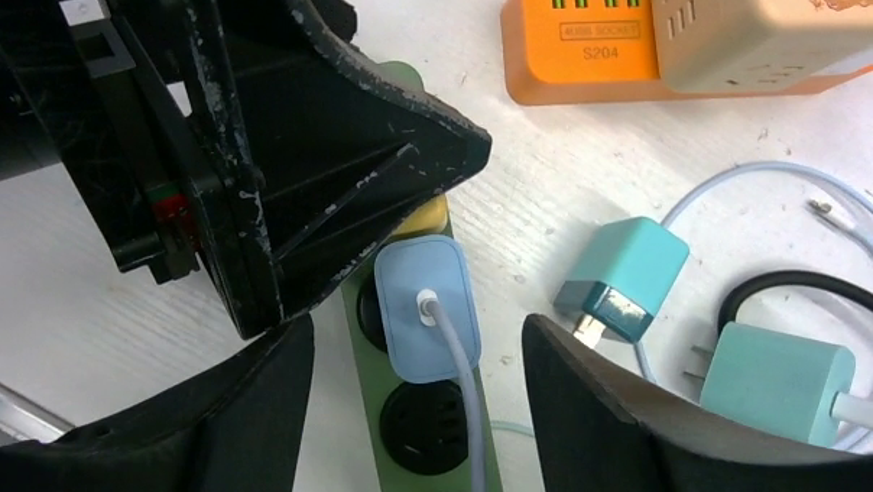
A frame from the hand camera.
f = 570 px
Q1. How deep is the light blue plug seen at <775, 382> relative to the fingertips, in the gripper's pointing direction? Tell me briefly.
A1. Close to 2.0 cm.

Q2. Estimate how far the green power strip sits to the left or right of the gripper tips. Tell me briefly.
A2. Approximately 0.5 cm left.

Q3. Compared with the jaws, is the light blue plug seen at <775, 382> on the left or the right? Tell me briefly.
A3. The light blue plug seen at <775, 382>? right.

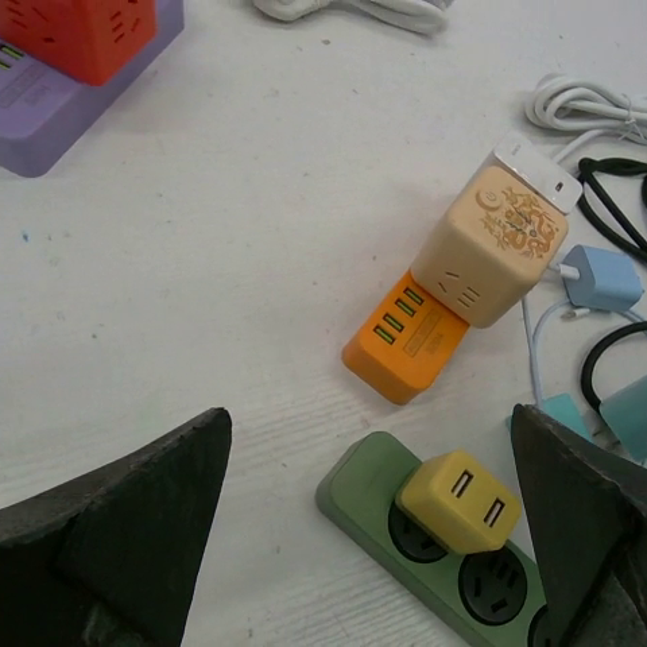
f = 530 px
Q4. How deep is the plug seen at <453, 498> relative to the fingertips, in the gripper's pointing direction? Tell me briefly.
A4. Close to 1.0 cm.

Q5. Estimate how far the socket strip seen at <24, 113> sits to the left or right of the gripper tips. Tell me briefly.
A5. Approximately 17.7 cm left.

Q6. Compared with the jaws, is the green plastic power strip seen at <357, 492> on the left or the right? Tell me briefly.
A6. The green plastic power strip seen at <357, 492>? left.

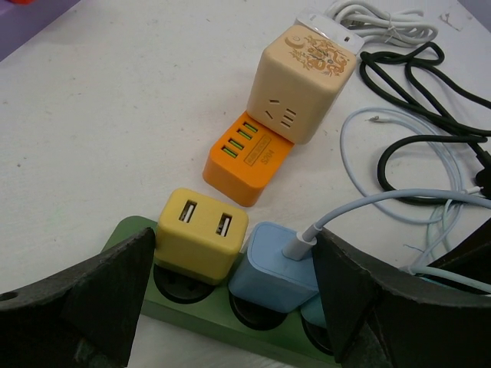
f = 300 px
Q7. How deep is the orange USB hub relative to the fingertips, in the gripper's pointing direction? Tell me briefly.
A7. Close to 8.2 cm.

Q8. Estimate how far the light blue plug seen at <270, 280> sits to the left or right of the gripper tips. Tell me briefly.
A8. Approximately 1.7 cm right.

Q9. Compared with the jaws, is the green power strip on the left or the right? Tell me briefly.
A9. The green power strip? left.

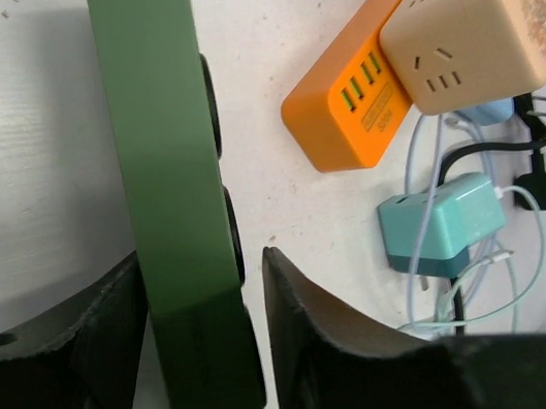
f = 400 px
Q10. How deep is the orange USB charger seen at <346, 109> relative to the fingertips, in the gripper's pointing direction? Tell me briefly.
A10. Close to 7.3 cm.

Q11. Estimate how far the orange USB charger seen at <346, 109> sits to the left or right of the gripper tips. Tell me briefly.
A11. Approximately 6.4 cm right.

